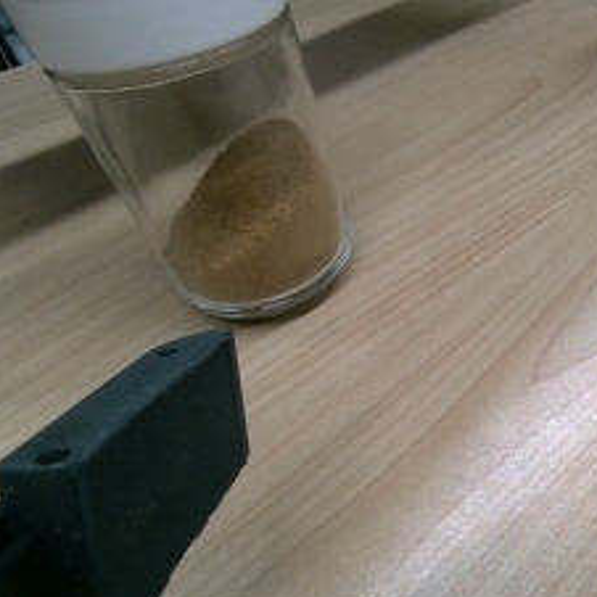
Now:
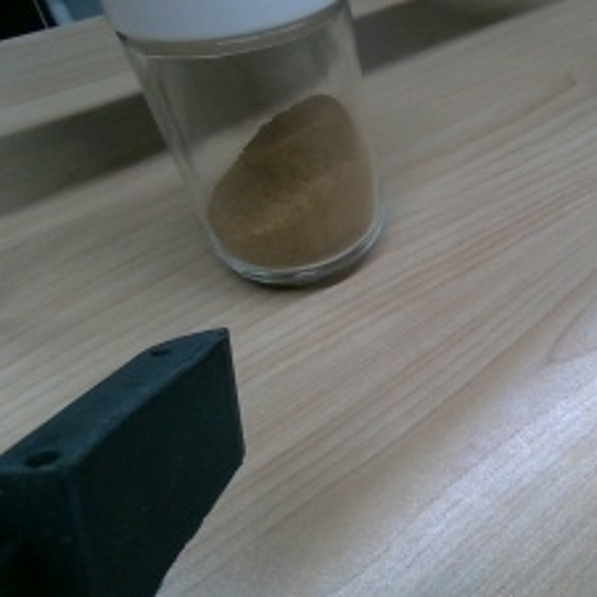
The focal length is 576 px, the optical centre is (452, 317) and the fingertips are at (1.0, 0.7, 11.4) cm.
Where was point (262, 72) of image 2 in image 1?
[207, 99]
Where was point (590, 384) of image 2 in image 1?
[580, 399]
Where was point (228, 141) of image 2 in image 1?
[181, 174]
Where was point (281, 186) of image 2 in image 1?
[239, 216]
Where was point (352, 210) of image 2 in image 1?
[316, 234]
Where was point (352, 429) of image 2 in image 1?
[331, 468]
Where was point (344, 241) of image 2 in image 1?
[311, 268]
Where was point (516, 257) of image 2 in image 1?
[493, 269]
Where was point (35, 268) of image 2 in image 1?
out of view
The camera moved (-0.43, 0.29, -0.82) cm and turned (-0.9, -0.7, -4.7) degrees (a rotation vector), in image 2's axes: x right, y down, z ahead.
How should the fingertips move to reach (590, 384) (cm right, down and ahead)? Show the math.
Same point in image 1: (580, 399)
Lens distortion: small
Corrected for the turn = (580, 399) rotated by (0.9, 0.7, 4.7) degrees = (580, 401)
Parallax in y = 401 - 384 = 17 px
Pixels from centre = 401 - 317 = 84 px
Depth = (focal length · move down - pixels from centre · move ahead) / parallax = (576 · 0.29 - 84 · (-0.82)) / 17 = (167.04 - (-68.88)) / 17 = 235.92 / 17 = 13.9 cm
Right of the camera = (x - centre x) · depth / focal length = (590 - 452) · 13.9 / 576 = 3.3 cm
Down from the camera = (y - centre y) · depth / focal length = (384 - 317) · 13.9 / 576 = 1.6 cm
From the fingertips = (right, down, depth) - fingertips = (3.3, 1.6, 13.9) - (1.0, 0.7, 11.4) = (2.3, 0.9, 2.5) cm
Would closing now pinch that exact spot? no
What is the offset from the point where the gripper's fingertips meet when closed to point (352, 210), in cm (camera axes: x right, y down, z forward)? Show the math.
Same point in image 1: (316, 234)
Lens distortion: small
Corrected for the turn = (316, 234) rotated by (0.9, 0.7, 4.7) degrees = (331, 214)
Parallax in x = 331 - 352 = -21 px
Pixels from centre = 331 - 452 = -121 px
Depth = (focal length · move right - pixels from centre · move ahead) / parallax = (576 · (-0.43) - (-121) · (-0.82)) / (-21) = (-247.68 - 99.22) / (-21) = -346.9 / (-21) = 16.5 cm
Right of the camera = (x - centre x) · depth / focal length = (352 - 452) · 16.5 / 576 = -2.9 cm
Down from the camera = (y - centre y) · depth / focal length = (210 - 317) · 16.5 / 576 = -3.1 cm
From the fingertips = (right, down, depth) - fingertips = (-2.9, -3.1, 16.5) - (1.0, 0.7, 11.4) = (-3.9, -3.8, 5.1) cm
Would closing now pinch that exact spot? no
